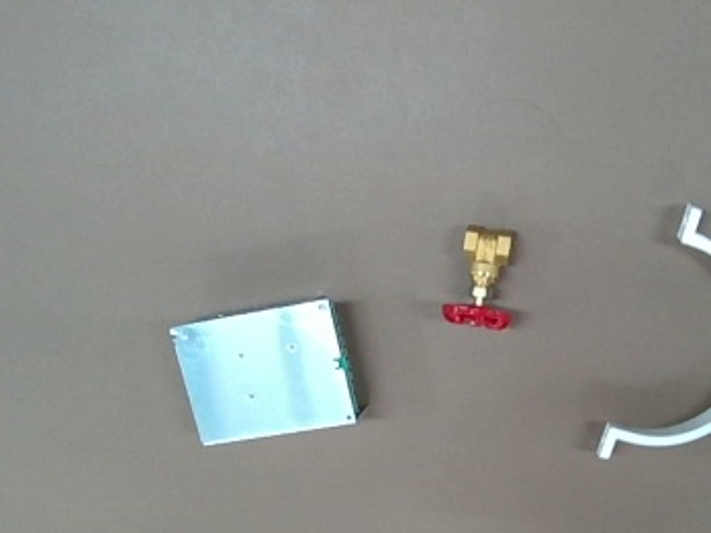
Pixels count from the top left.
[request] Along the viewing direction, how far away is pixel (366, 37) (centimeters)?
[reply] 60.2
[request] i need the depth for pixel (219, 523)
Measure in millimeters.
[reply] 687
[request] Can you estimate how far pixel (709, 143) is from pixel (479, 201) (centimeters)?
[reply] 17.1
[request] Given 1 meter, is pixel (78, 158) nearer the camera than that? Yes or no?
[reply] yes
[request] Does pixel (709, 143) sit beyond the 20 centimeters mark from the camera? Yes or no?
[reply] yes
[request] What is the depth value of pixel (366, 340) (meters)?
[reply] 0.634
